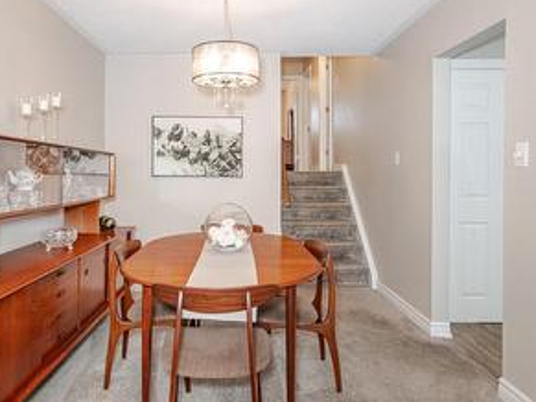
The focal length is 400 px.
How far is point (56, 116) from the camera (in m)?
3.133
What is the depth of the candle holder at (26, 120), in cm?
257.6
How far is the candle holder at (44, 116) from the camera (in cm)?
283.6
